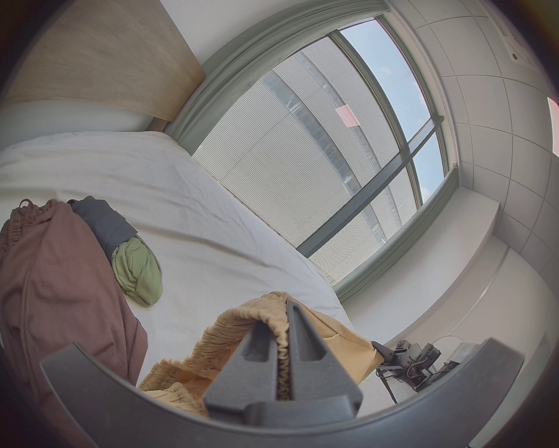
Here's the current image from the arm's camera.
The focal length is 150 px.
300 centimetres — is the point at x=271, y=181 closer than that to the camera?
Yes.
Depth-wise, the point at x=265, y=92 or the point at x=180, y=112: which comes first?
The point at x=180, y=112.
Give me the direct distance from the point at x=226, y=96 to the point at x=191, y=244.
93.1 centimetres.
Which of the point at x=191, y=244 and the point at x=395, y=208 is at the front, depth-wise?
The point at x=191, y=244.
